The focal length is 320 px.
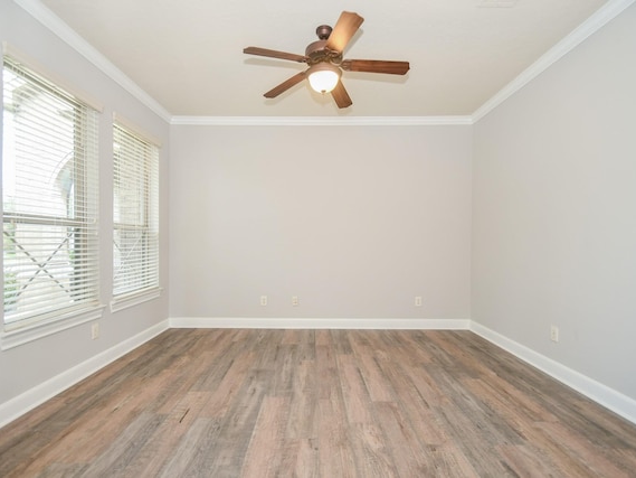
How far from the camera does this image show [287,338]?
12.2 ft

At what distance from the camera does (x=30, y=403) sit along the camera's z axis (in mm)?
2117

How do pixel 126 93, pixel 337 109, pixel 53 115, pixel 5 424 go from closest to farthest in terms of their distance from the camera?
pixel 5 424, pixel 53 115, pixel 126 93, pixel 337 109

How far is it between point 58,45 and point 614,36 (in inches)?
156

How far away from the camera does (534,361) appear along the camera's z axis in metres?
2.88

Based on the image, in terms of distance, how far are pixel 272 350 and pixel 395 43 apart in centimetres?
303

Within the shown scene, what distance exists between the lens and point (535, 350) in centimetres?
288

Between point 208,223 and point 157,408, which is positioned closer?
point 157,408

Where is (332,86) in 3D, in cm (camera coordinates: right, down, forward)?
(10, -107, 224)

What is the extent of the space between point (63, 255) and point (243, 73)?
2.18 meters

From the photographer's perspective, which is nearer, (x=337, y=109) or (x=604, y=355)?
(x=604, y=355)

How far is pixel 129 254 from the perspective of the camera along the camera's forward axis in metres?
3.35

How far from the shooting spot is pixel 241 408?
216cm

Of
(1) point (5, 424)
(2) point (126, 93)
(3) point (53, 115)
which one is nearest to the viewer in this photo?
(1) point (5, 424)

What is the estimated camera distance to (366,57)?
2771mm

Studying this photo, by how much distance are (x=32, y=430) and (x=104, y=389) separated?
0.54 m

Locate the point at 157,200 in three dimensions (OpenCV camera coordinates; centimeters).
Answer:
(-197, -46, 390)

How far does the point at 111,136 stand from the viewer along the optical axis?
3.00m

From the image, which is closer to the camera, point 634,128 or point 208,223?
point 634,128

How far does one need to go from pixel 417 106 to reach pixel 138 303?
12.7 feet

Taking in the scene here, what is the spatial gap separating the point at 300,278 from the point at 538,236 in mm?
2636

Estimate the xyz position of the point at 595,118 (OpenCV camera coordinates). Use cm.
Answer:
(202, -88, 230)

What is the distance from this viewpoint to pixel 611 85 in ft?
7.12
